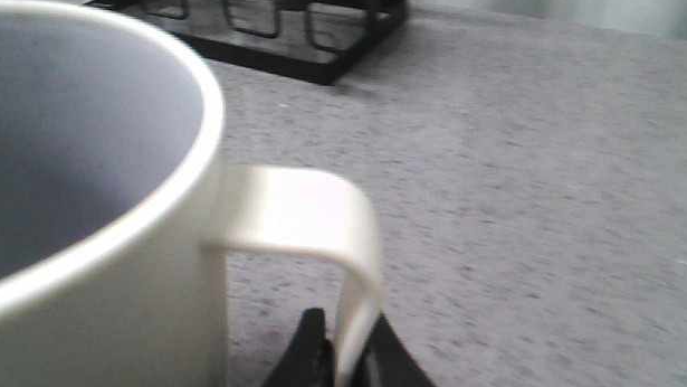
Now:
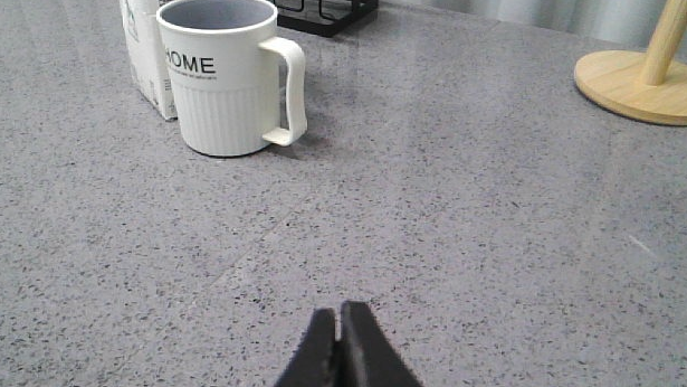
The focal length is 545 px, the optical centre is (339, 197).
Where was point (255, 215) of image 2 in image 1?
out of view
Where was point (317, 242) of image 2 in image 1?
out of view
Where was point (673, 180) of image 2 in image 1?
out of view
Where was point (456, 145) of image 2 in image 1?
out of view
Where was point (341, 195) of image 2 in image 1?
out of view
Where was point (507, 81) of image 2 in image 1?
out of view
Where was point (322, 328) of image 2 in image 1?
on the gripper
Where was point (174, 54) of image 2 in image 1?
out of view
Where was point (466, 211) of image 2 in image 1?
out of view
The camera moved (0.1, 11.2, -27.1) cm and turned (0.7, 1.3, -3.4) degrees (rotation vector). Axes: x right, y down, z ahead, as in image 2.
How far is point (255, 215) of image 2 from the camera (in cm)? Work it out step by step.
In image 1: out of view, so can't triangulate
Depth ≈ 34.3 cm
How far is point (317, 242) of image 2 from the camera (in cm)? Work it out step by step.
In image 1: out of view, so can't triangulate
Depth ≈ 32.4 cm
